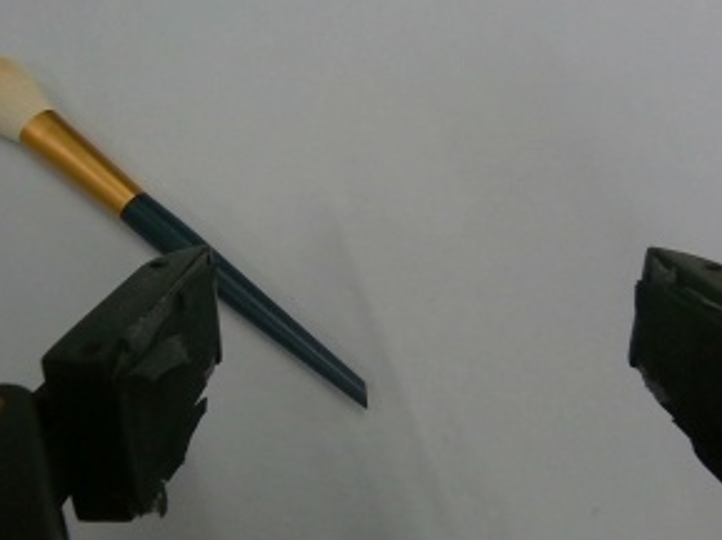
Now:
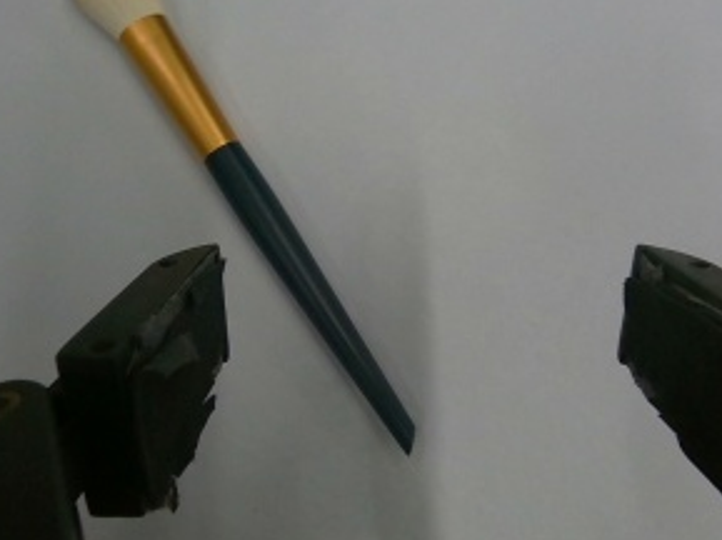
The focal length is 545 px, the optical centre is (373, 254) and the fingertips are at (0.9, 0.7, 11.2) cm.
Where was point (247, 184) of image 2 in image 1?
[164, 226]
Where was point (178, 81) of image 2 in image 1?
[80, 159]
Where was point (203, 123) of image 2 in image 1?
[110, 186]
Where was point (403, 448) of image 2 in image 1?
[362, 404]
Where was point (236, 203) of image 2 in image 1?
[157, 242]
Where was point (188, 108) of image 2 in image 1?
[94, 178]
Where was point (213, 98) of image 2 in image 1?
[115, 165]
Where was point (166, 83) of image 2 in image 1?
[69, 163]
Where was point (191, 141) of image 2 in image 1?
[102, 202]
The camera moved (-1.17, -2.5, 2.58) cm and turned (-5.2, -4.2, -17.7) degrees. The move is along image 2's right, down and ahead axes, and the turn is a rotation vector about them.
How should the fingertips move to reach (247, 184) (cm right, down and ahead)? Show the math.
In image 1: (164, 226)
Lens distortion: small
Without the rotation = (164, 226) rotated by (5.2, 4.2, 17.7) degrees = (231, 122)
Shift in y = 122 - 184 = -62 px
Pixels from centre = 122 - 254 = -132 px
Depth = (focal length * move down - pixels from centre * move ahead) / shift = (545 * (-2.5) - (-132) * 2.58) / (-62) = (-1362.5 - (-340.56)) / (-62) = -1021.94 / (-62) = 16.5 cm
Right of the camera = (x - centre x) * depth / focal length = (247 - 373) * 16.5 / 545 = -3.8 cm
Down from the camera = (y - centre y) * depth / focal length = (184 - 254) * 16.5 / 545 = -2.1 cm
From the fingertips = (right, down, depth) - fingertips = (-3.8, -2.1, 16.5) - (0.9, 0.7, 11.2) = (-4.7, -2.8, 5.3) cm
Between the fingers? no
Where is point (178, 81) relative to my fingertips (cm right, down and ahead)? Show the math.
In image 1: (80, 159)
Lens distortion: small
Without the rotation = (80, 159) rotated by (5.2, 4.2, 17.7) degrees = (171, 33)
Shift in y = 33 - 81 = -48 px
Pixels from centre = 33 - 254 = -221 px
Depth = (focal length * move down - pixels from centre * move ahead) / shift = (545 * (-2.5) - (-221) * 2.58) / (-48) = (-1362.5 - (-570.18)) / (-48) = -792.32 / (-48) = 16.5 cm
Right of the camera = (x - centre x) * depth / focal length = (178 - 373) * 16.5 / 545 = -5.9 cm
Down from the camera = (y - centre y) * depth / focal length = (81 - 254) * 16.5 / 545 = -5.2 cm
From the fingertips = (right, down, depth) - fingertips = (-5.9, -5.2, 16.5) - (0.9, 0.7, 11.2) = (-6.8, -5.9, 5.3) cm
Between the fingers? no
